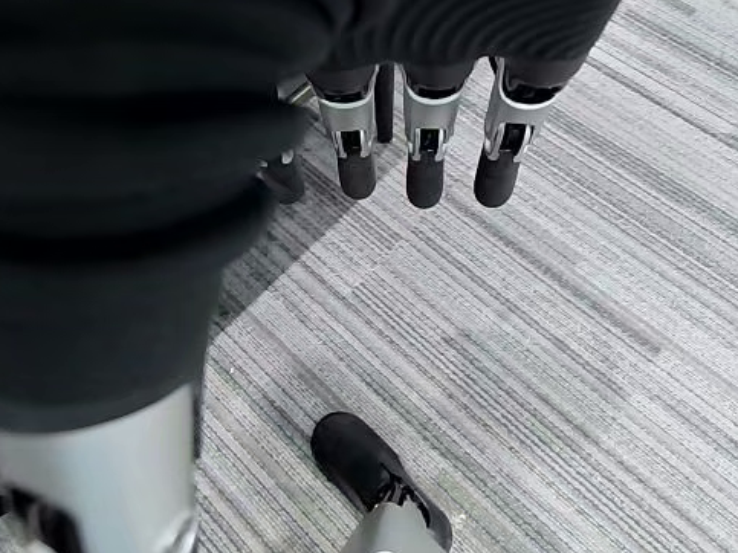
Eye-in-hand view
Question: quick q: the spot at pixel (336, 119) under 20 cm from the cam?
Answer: Yes

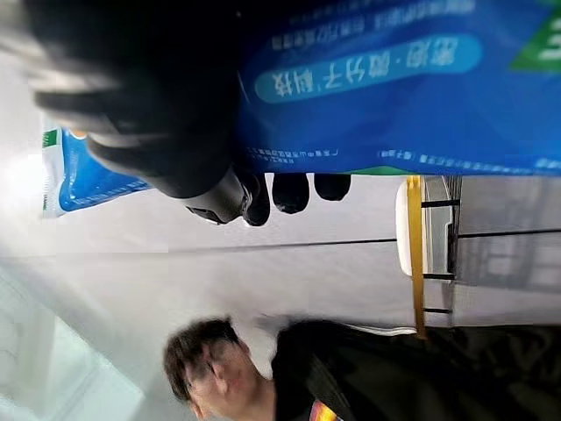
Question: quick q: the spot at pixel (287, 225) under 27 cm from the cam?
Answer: No

